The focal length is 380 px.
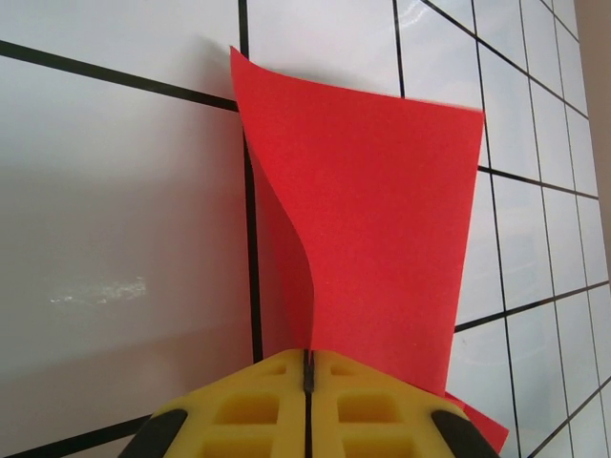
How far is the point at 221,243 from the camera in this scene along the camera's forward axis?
0.416ft

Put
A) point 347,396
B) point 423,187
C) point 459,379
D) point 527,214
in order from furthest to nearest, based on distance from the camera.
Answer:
1. point 527,214
2. point 459,379
3. point 423,187
4. point 347,396

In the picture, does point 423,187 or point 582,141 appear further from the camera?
point 582,141

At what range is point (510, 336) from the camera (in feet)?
0.854

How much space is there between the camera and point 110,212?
106 millimetres

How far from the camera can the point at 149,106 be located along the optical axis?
116mm

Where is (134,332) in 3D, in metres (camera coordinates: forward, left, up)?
(0.106, 0.048, -0.029)

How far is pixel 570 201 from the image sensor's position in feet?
1.251

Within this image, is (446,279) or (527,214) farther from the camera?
(527,214)

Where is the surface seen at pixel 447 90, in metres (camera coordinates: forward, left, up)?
(0.238, -0.091, 0.090)

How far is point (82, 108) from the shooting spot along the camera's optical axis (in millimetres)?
104

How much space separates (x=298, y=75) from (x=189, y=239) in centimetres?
8.4

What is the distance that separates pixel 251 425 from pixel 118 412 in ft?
0.203

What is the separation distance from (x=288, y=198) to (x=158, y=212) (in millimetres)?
45

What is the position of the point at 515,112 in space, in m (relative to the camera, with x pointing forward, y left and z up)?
(0.309, -0.174, 0.098)

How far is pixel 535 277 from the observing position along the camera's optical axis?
299 mm

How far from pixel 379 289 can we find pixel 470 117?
9.4 centimetres

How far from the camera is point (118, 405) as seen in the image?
0.102m

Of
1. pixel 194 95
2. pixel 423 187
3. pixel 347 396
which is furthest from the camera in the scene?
pixel 423 187

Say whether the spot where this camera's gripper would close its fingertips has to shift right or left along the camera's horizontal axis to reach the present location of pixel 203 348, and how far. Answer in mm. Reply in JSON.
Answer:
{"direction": "left", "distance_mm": 33}

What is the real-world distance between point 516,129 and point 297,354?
0.305 m

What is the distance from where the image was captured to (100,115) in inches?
4.21

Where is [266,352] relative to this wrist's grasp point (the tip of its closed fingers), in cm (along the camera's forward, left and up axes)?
(4.0, 1.5, -0.9)

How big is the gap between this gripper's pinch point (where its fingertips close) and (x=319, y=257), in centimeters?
5.1

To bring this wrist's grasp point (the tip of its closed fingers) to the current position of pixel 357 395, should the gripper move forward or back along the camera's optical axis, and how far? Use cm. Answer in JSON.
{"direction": "back", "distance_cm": 2.2}

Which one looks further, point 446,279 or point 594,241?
point 594,241

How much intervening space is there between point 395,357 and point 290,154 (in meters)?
0.089
